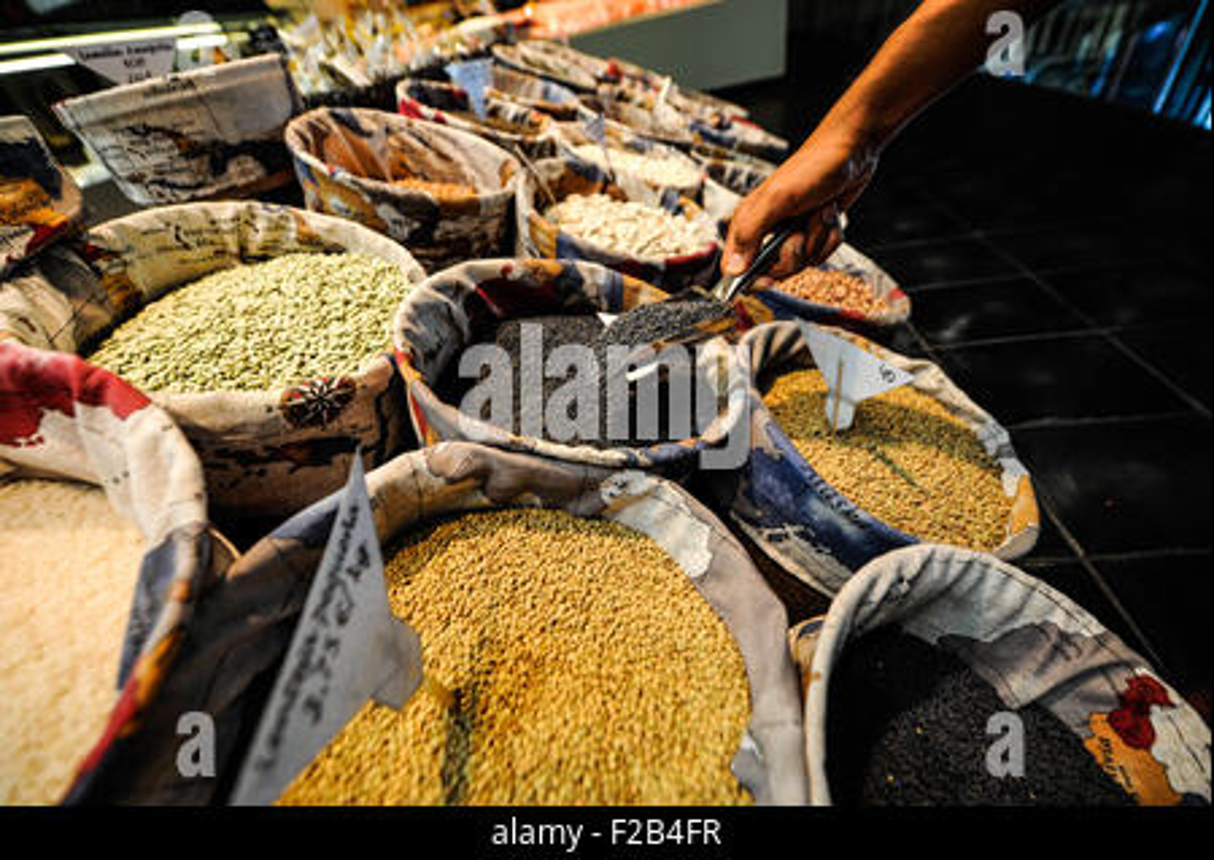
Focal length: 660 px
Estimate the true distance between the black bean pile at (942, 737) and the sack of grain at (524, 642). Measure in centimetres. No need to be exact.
31 cm.
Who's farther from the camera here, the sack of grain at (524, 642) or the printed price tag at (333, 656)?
The sack of grain.
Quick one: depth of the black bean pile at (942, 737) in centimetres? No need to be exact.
47 cm.
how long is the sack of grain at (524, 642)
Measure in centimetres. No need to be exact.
44 cm.
